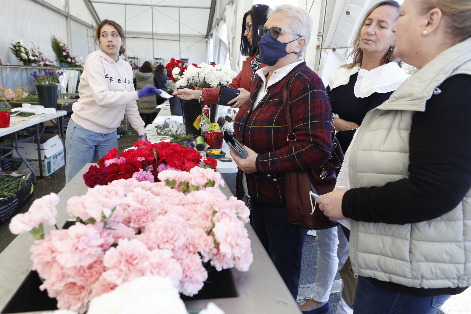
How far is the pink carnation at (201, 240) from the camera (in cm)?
64.6
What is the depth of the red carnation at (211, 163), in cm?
127.0
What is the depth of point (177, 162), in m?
1.271
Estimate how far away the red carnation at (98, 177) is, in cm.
114.4
